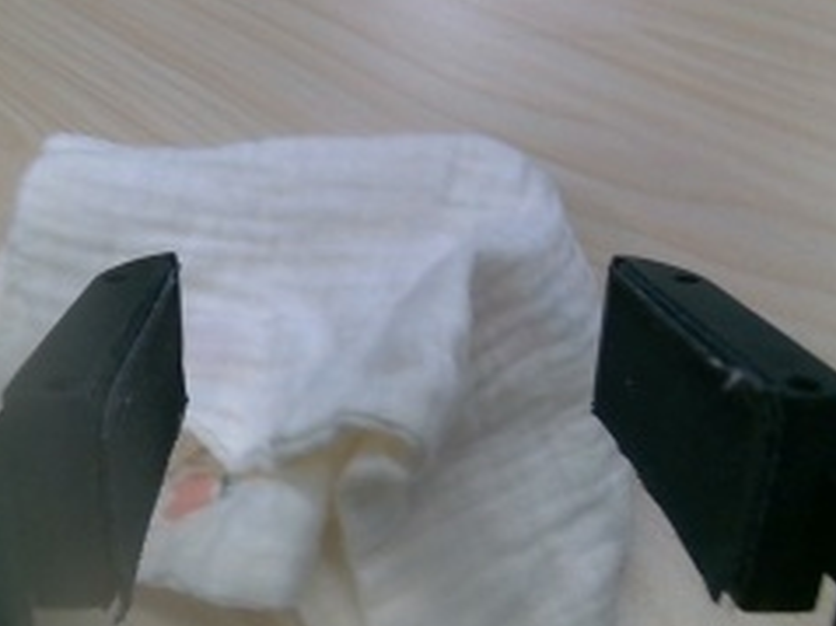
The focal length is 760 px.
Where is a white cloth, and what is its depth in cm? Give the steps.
Pixel: (491, 477)
Edges: (258, 145), (258, 606)
Span in the image = 606 - 145 = 461 px
True span ~ 11.9 cm
Distance = focal length * true span / span in the image = 760 * 11.9 / 461 = 19.6 cm
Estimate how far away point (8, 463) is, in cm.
6.5
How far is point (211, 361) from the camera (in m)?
0.195
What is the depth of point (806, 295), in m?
0.198
